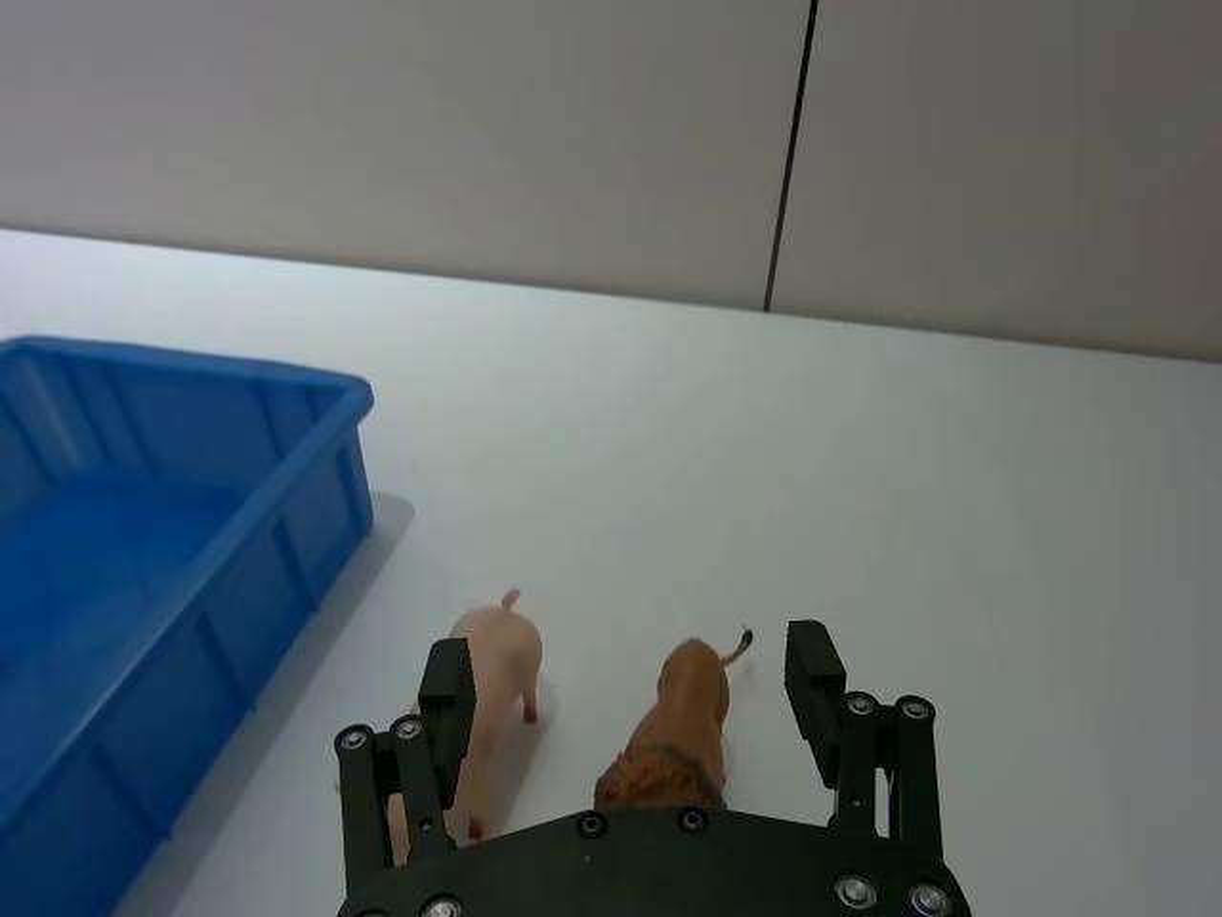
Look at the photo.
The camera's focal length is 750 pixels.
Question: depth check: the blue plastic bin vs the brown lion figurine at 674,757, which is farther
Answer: the blue plastic bin

